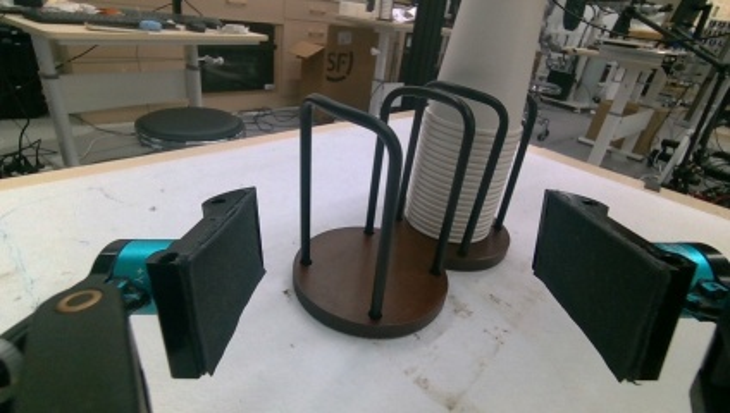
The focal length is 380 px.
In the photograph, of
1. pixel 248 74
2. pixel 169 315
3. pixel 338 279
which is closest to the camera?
pixel 169 315

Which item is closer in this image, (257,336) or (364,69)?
(257,336)

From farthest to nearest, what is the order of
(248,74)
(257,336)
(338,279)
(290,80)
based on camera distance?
(290,80) → (248,74) → (338,279) → (257,336)

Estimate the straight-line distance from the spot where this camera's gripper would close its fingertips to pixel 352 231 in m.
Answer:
0.190

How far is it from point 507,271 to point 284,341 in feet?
0.601

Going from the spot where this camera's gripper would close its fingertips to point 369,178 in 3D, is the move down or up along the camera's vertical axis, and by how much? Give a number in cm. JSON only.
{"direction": "up", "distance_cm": 4.0}

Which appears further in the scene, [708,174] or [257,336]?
[708,174]

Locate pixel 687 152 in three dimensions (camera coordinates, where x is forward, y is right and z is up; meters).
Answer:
(1.601, 1.394, 0.235)

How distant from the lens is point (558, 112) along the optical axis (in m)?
4.158

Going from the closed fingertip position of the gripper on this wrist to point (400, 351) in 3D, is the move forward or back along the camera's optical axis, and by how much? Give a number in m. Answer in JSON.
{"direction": "forward", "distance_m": 0.102}

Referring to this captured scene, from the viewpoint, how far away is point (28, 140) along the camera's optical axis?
1.896 meters

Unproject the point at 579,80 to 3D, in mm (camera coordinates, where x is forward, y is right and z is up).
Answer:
(4438, 2560, 1514)

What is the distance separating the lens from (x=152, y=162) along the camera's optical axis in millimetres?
392

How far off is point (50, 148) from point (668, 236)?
2347mm

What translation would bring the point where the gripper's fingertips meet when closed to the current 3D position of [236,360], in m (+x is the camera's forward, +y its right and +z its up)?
(0.084, -0.078, -0.074)

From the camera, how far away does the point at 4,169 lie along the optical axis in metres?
1.534

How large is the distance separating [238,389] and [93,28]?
142.3 cm

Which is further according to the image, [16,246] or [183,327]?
[16,246]

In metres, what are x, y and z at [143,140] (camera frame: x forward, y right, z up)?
(1.077, -0.642, 0.192)

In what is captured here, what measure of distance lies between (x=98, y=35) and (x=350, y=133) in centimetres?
103.8

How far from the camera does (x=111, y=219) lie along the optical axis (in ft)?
0.969

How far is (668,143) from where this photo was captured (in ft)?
9.194

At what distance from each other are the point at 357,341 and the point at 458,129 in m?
0.158

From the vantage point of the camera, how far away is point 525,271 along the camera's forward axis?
0.303 meters

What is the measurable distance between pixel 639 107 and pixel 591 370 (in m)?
3.486

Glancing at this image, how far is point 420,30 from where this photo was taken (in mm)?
1440

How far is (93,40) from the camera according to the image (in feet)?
3.608
